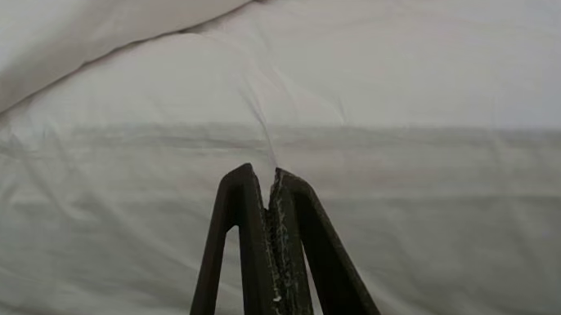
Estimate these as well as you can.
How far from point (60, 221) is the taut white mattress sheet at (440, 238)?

Around 315 mm.

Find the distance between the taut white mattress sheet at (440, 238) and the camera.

The taut white mattress sheet at (440, 238) sits about 443 mm away.

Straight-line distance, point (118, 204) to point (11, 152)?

Straight line: 93 mm.

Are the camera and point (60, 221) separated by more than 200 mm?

yep

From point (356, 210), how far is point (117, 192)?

Roughly 194 mm.

